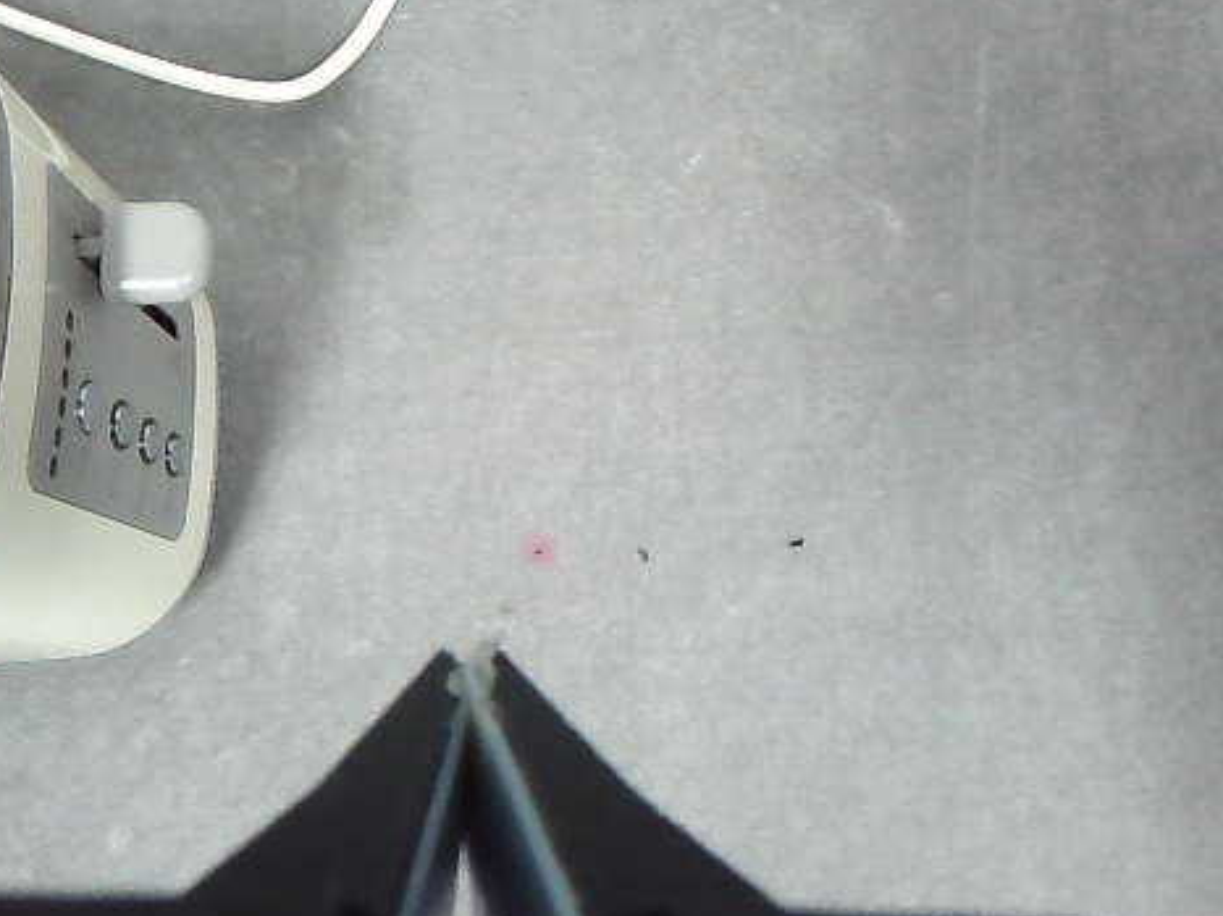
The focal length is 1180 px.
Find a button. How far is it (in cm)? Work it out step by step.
Position in the image: (153, 253)
Endpoints: (146, 203), (146, 303)
Size in the image = 303 - 203 = 100 px
True size ≈ 2.6 cm
Distance from the camera = focal length · true size / size in the image = 1180 · 2.6 / 100 = 30.7 cm
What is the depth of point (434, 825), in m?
0.09
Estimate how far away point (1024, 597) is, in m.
0.40
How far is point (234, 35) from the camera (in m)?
0.47
